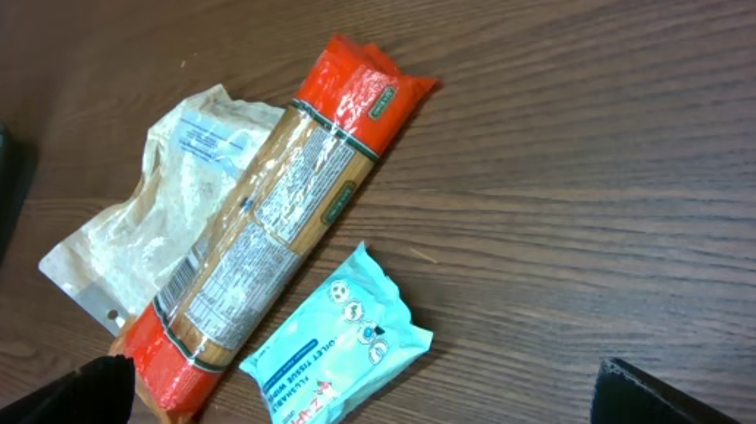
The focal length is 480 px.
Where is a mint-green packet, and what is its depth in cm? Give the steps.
Position in the image: (345, 342)
Edge pixels: (270, 411), (399, 291)
Size in pixels = √((399 − 270)² + (411 − 291)²) = 176 px
Physical size ≈ 10.7 cm
Depth = focal length × physical size / size in pixels = 480 × 10.7 / 176 = 29.2 cm
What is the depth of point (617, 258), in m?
0.240
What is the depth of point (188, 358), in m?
0.327
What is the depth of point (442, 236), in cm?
29.3
